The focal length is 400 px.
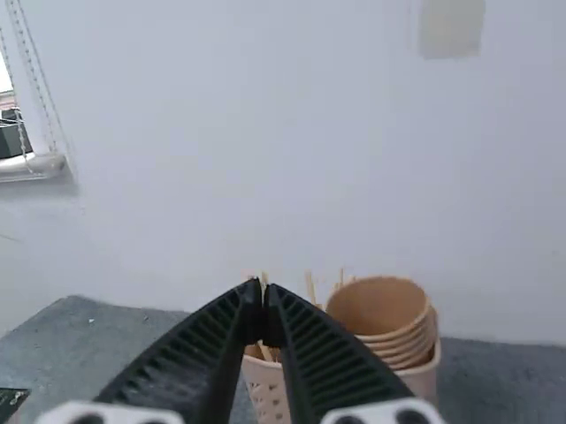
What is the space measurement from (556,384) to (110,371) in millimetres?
517

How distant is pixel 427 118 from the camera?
16.83 inches

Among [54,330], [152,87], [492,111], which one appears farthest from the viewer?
[54,330]

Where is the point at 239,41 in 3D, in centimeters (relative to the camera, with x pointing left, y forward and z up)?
(4.5, 45.8, 19.0)

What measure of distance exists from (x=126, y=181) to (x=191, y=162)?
119 millimetres

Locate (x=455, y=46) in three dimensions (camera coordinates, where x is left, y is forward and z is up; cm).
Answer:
(-17.3, 39.6, 15.9)

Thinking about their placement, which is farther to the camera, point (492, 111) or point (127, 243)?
point (127, 243)

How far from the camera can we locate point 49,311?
2.316 feet

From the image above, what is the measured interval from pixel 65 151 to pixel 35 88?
0.09 metres

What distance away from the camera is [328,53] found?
0.43m

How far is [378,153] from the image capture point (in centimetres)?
45.8

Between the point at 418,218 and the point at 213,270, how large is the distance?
307 millimetres

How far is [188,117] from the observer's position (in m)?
0.52

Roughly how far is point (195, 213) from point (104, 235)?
0.595 ft

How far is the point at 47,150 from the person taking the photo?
61.3 cm

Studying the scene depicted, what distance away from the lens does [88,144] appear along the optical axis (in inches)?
22.93

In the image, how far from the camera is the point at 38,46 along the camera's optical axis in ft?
1.78

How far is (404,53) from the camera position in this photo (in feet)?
1.35

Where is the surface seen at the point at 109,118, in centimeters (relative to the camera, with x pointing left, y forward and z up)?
(23.3, 55.4, 12.4)

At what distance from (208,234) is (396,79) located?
1.071 ft

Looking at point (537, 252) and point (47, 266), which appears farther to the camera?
point (47, 266)

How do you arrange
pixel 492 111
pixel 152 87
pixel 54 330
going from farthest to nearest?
pixel 54 330
pixel 152 87
pixel 492 111

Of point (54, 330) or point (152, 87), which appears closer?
point (152, 87)
